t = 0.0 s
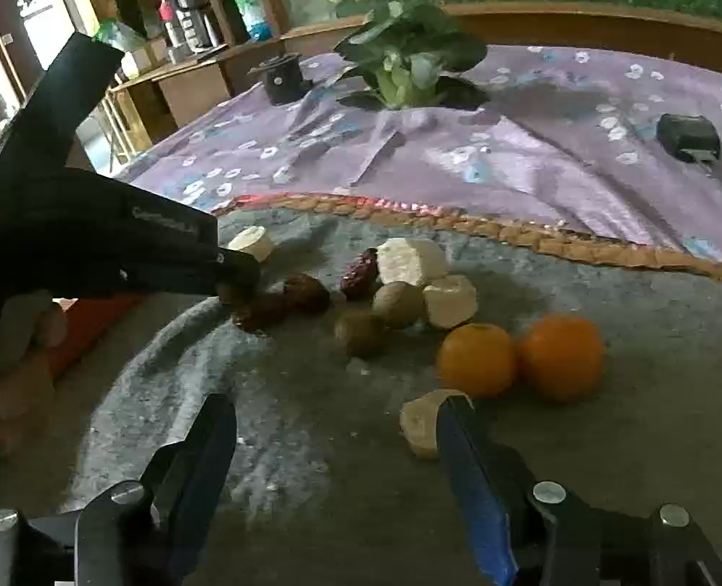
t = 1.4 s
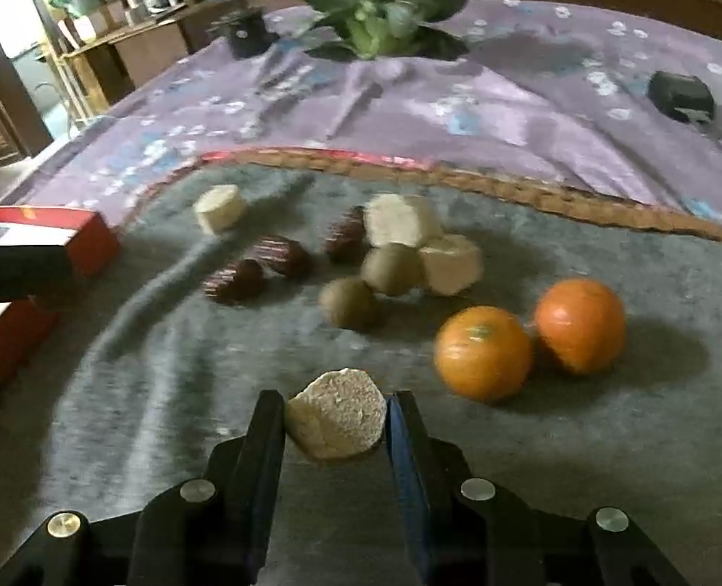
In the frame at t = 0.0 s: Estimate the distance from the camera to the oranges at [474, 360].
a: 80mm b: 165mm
b: 165mm

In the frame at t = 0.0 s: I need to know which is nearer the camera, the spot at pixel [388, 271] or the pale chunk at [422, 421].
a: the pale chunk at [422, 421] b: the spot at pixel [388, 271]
a: the pale chunk at [422, 421]

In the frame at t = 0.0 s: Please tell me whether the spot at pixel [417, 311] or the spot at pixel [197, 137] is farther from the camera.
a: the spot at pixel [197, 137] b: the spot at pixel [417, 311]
a: the spot at pixel [197, 137]

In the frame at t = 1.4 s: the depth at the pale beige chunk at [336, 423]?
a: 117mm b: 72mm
a: 117mm

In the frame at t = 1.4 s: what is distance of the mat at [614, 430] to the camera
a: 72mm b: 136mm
b: 136mm

